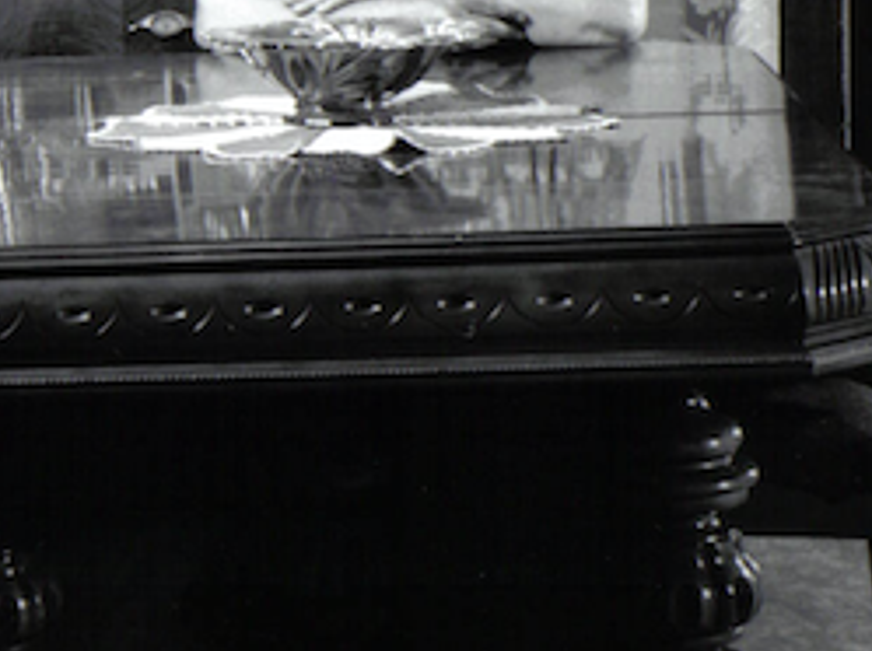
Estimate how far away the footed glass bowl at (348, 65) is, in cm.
211.9
